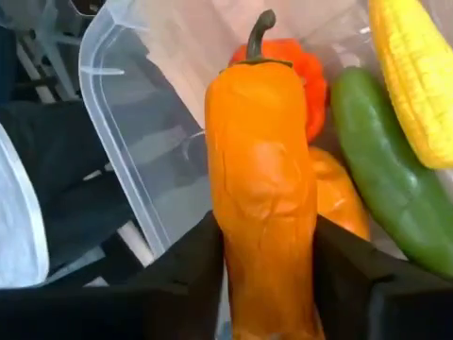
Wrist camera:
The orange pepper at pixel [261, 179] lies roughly three centimetres from the fingertips.
